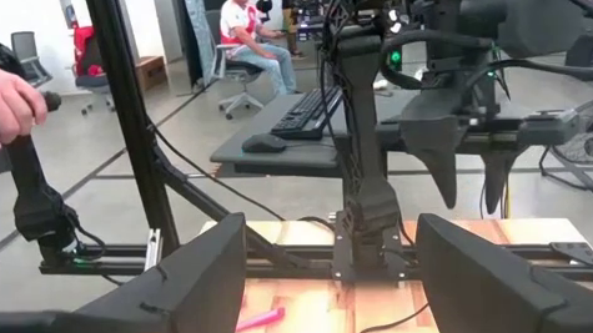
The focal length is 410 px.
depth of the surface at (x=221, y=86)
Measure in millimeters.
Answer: 5728 mm
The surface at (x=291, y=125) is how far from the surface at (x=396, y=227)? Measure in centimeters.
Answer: 55.7 cm
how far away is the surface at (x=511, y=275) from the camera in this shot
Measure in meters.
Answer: 0.071 m
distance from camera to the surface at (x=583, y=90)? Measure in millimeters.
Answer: 4167 mm
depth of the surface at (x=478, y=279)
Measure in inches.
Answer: 3.0 in
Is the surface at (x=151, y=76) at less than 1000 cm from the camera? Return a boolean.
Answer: true
